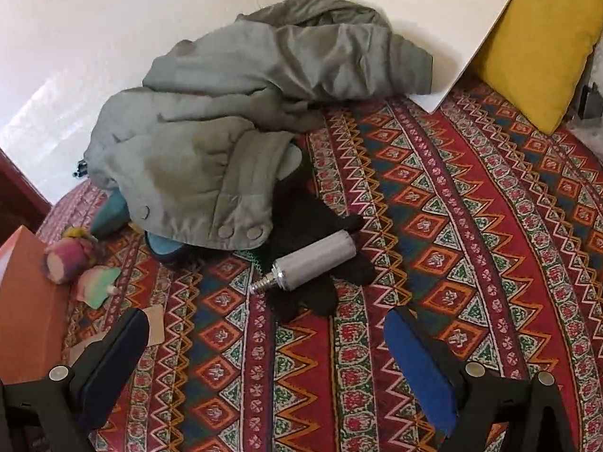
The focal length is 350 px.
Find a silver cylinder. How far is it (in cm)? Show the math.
Location: (312, 261)
Edge pixels: (249, 293), (352, 239)
Apparent size = sqrt((352 - 249)^2 + (293 - 239)^2) = 116 px
Physical size: about 10.6 cm
Depth = focal length * physical size / apparent size = 350 * 10.6 / 116 = 32.0 cm
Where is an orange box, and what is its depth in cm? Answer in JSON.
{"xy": [22, 298], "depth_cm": 37.6}
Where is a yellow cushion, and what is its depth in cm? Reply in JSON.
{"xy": [543, 43], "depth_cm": 30.3}
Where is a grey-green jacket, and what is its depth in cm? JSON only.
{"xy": [236, 128], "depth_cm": 41.1}
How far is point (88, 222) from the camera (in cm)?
57.4
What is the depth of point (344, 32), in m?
0.427
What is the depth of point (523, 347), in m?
0.205
